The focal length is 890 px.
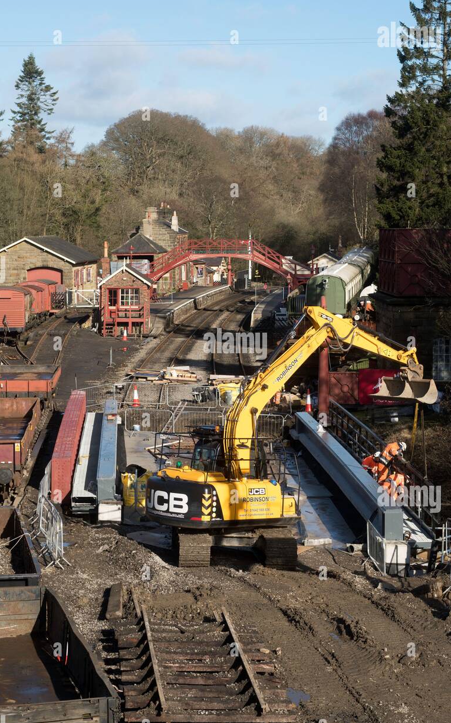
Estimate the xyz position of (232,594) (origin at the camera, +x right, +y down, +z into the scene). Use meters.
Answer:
(0.10, 3.47, 13.20)

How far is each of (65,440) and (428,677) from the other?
37.8ft

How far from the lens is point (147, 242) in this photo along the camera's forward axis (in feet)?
216

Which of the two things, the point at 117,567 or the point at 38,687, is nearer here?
the point at 38,687

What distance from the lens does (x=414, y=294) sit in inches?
1246

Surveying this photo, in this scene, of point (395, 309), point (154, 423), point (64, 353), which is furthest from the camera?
point (64, 353)

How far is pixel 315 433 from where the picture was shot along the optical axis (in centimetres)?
2187

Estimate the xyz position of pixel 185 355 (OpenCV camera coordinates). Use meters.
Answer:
(-1.79, -0.25, 39.81)

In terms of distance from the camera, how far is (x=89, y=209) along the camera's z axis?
249 ft

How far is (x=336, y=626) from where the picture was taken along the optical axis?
473 inches

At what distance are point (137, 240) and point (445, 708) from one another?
192 ft

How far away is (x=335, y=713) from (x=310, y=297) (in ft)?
78.3

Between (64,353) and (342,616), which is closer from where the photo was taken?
(342,616)

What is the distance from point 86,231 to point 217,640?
68978 millimetres

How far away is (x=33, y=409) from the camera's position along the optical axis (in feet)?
74.1

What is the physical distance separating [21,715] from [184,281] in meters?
64.4

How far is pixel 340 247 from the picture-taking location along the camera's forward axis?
74.8 m

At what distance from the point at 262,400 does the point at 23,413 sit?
31.8 feet

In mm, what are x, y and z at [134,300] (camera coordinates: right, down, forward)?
(-4717, -3150, 46186)

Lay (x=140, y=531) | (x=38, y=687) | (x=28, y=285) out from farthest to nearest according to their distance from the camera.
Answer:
(x=28, y=285) → (x=140, y=531) → (x=38, y=687)

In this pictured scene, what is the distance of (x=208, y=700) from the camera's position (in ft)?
31.3

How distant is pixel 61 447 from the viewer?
19505 mm

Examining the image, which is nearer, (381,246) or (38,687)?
(38,687)
